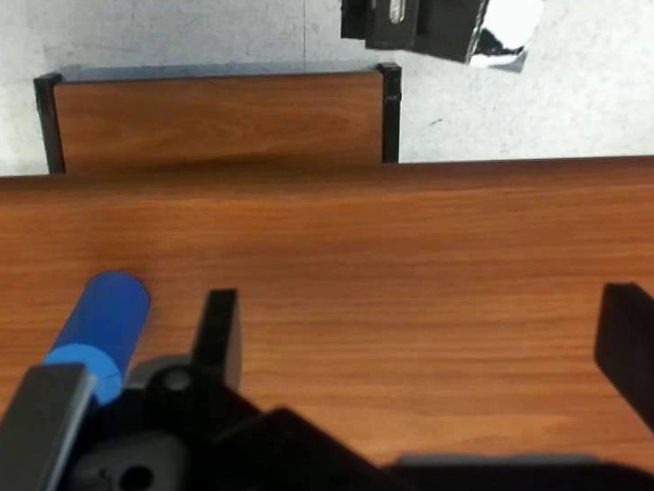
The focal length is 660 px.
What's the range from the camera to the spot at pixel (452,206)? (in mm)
291 mm.
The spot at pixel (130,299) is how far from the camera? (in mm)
282 mm.
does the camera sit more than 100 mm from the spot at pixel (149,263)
Yes.
